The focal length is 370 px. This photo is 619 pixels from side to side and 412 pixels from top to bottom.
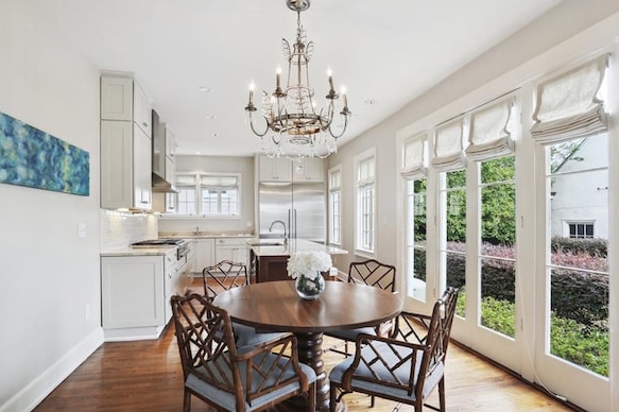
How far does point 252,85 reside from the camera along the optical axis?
228 cm

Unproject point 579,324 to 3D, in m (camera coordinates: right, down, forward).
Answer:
(1.72, 0.75, 2.30)

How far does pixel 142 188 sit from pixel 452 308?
3.47 meters

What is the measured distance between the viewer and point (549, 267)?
2482 millimetres

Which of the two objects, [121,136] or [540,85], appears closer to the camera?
[540,85]

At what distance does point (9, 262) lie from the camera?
2.17m

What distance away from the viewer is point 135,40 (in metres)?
2.91

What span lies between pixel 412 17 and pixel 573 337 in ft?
7.80

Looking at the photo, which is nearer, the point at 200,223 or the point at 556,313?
the point at 556,313

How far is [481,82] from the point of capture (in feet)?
10.3

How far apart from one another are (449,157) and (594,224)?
150 centimetres

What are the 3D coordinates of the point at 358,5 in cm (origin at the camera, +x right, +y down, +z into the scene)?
(32, -131, 242)

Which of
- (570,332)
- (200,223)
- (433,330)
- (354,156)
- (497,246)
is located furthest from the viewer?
(200,223)

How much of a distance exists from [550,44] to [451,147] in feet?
4.05

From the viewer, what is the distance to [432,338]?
67.9 inches

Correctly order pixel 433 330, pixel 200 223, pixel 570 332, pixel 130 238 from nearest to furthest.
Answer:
pixel 433 330, pixel 570 332, pixel 130 238, pixel 200 223

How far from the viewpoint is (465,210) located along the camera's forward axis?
3394 millimetres

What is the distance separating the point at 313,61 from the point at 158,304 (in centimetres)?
278

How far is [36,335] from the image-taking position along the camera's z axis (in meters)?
2.45

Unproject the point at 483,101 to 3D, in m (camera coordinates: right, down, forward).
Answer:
(1.48, -0.89, 3.11)

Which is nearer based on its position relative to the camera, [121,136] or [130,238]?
[121,136]

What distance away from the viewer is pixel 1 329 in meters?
2.11

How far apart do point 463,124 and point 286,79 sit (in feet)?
5.72
